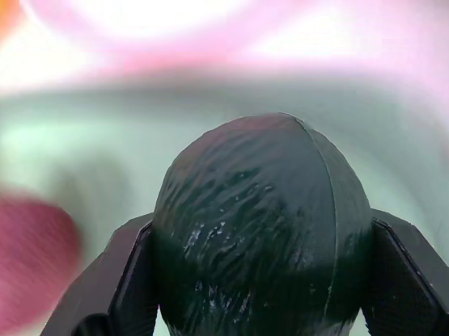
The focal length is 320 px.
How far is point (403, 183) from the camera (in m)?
0.113
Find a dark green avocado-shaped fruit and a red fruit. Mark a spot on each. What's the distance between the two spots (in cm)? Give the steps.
Dark green avocado-shaped fruit: at (261, 234), depth ≈ 6.3 cm
Red fruit: at (24, 246), depth ≈ 11.7 cm
Gap across the image ≈ 8.2 cm
Depth gap = 11.7 - 6.3 = 5.4 cm
Total distance = √(gap across the image² + depth gap²) = √(8.2² + 5.4²) = 9.8 cm
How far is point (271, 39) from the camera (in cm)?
13.3
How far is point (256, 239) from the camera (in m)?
0.063
